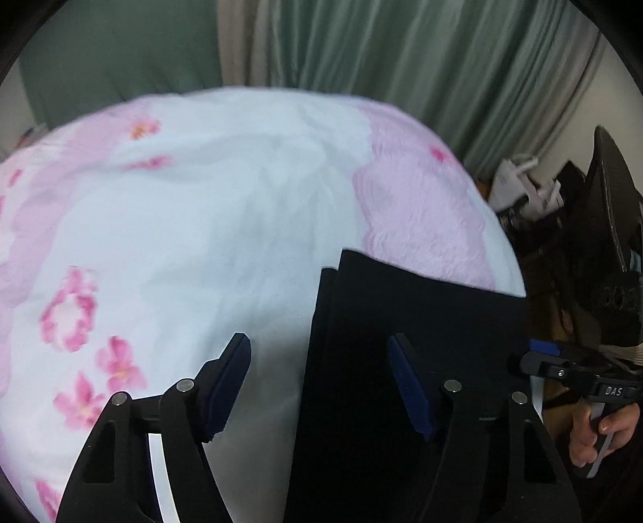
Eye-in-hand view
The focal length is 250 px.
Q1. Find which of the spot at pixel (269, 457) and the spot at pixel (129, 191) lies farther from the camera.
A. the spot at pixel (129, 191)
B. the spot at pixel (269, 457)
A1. A. the spot at pixel (129, 191)

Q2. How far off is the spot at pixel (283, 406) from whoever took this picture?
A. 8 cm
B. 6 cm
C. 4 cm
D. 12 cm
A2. D. 12 cm

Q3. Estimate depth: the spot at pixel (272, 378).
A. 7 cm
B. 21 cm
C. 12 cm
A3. C. 12 cm

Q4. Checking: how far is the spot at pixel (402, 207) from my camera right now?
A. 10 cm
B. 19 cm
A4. B. 19 cm

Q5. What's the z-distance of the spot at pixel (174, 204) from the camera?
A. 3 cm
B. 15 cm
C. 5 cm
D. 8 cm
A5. B. 15 cm

